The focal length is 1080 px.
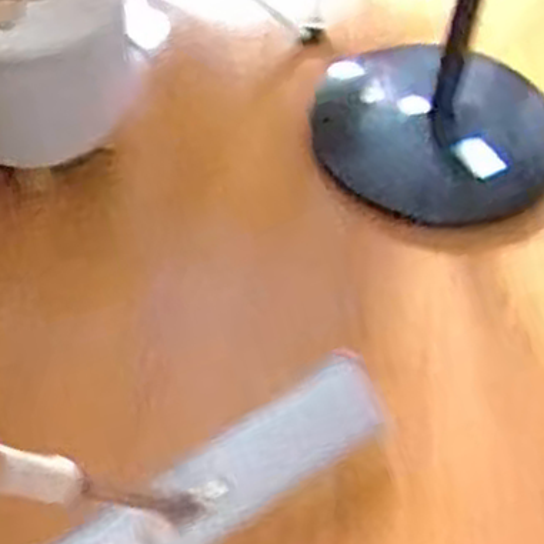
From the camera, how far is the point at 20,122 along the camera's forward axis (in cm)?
144.5

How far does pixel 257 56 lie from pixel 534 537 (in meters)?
0.849

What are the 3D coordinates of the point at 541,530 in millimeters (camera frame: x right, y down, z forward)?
(315, 303, 1297)

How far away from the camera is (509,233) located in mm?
1519

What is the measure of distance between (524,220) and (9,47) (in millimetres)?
740

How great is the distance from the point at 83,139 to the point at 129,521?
0.597 metres

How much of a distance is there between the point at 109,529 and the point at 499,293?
2.114ft

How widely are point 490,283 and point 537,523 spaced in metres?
0.333

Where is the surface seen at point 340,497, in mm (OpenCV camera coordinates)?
(74, 247, 1198)

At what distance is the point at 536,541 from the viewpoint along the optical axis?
128.4cm

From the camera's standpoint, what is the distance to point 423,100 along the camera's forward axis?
1598 millimetres

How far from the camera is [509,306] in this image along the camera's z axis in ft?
4.806

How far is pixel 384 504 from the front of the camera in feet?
3.908

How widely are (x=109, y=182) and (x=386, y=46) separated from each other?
0.532 meters

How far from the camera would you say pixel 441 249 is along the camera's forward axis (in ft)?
4.939

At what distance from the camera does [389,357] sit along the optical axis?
1.433 metres

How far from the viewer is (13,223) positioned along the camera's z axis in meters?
1.500

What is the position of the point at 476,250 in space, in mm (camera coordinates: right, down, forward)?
(280, -30, 1508)
